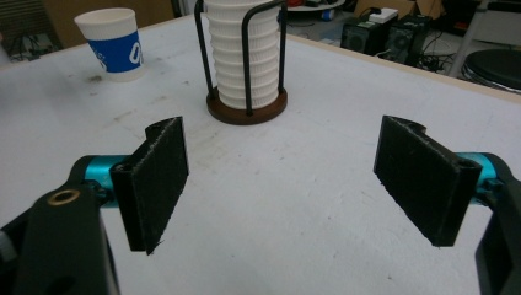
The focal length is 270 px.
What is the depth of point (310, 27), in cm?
255.5
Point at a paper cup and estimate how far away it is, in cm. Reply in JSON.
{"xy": [107, 26], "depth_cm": 36.1}
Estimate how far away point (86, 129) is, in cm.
32.7
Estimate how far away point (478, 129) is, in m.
0.300
